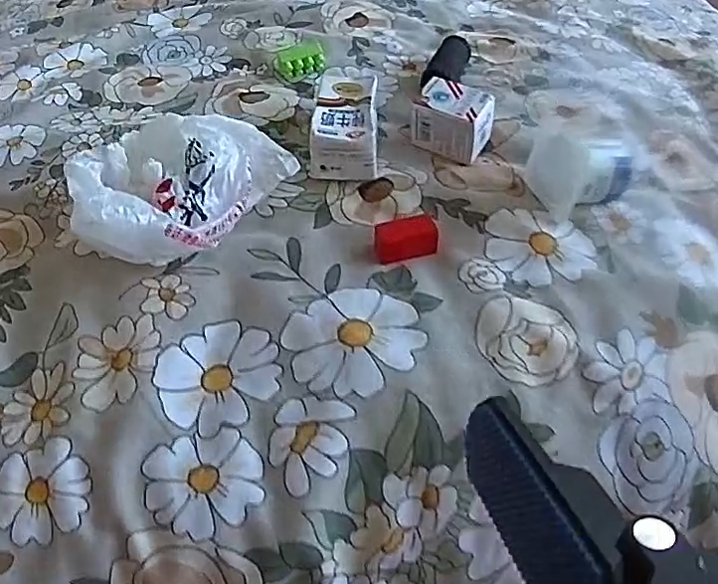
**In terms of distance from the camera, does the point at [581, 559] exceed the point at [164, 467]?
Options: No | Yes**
No

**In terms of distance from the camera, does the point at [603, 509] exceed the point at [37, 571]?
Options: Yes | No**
No

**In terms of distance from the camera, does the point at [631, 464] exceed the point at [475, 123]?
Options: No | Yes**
No

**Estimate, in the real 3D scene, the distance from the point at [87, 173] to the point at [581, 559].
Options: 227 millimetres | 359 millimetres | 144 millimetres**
359 millimetres

